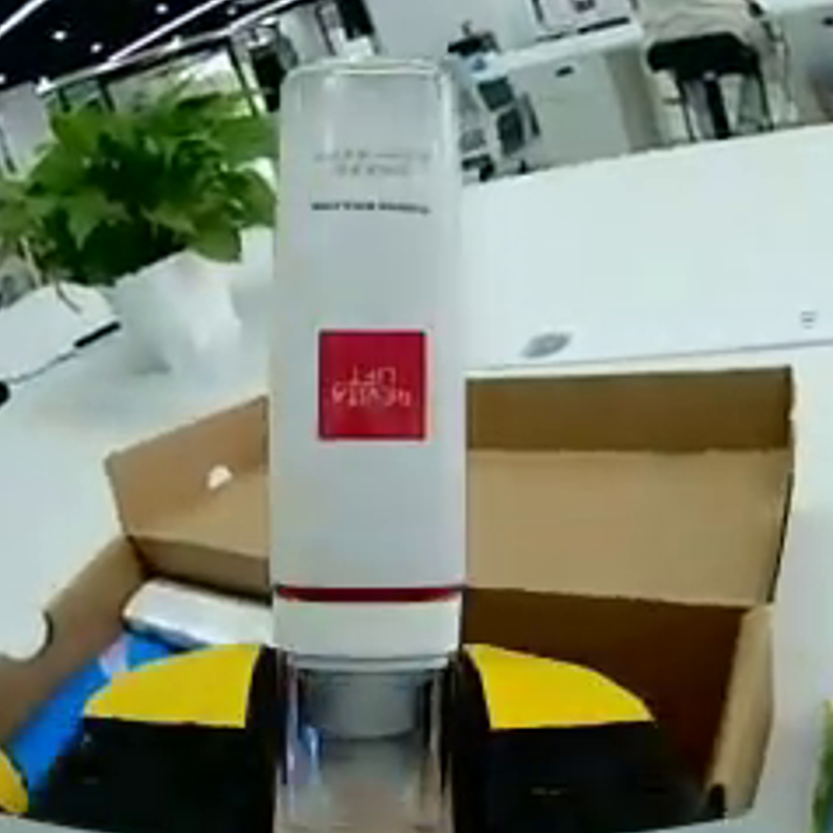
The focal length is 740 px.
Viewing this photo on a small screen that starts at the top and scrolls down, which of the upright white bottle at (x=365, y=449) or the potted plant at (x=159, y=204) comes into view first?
The potted plant

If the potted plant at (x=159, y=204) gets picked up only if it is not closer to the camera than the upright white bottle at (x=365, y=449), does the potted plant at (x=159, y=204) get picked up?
Yes

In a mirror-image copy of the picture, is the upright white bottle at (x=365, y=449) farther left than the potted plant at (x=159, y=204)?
Yes

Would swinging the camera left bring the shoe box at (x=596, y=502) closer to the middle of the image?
No

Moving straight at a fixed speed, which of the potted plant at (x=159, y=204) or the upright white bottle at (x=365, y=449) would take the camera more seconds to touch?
The potted plant

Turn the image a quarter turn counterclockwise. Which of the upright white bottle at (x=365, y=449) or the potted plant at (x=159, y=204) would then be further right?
The upright white bottle

